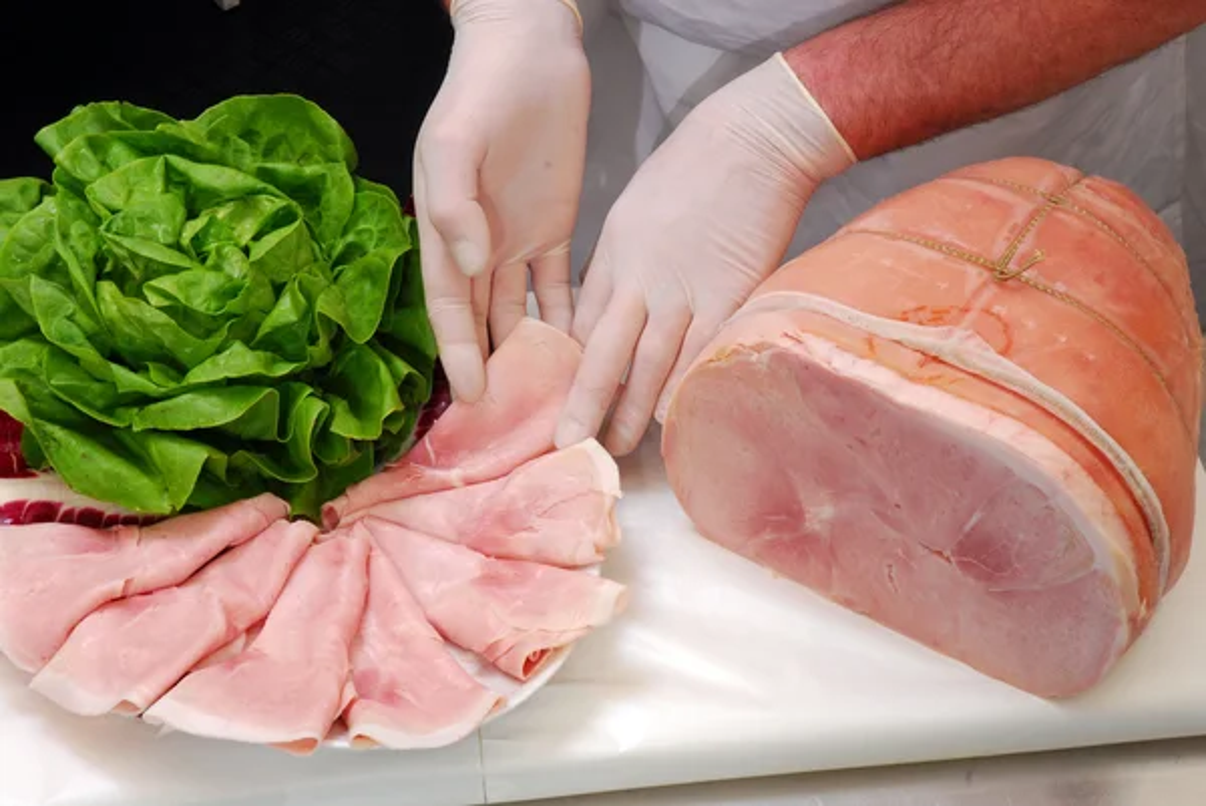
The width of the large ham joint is 23 cm.
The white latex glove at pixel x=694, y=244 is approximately 8 cm in width.
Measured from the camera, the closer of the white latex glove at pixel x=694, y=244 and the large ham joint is the large ham joint.
